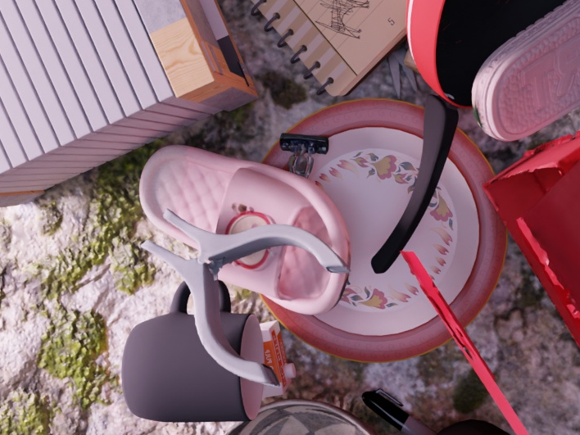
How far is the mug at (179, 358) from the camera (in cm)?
60.9
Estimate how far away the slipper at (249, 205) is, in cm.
62.0
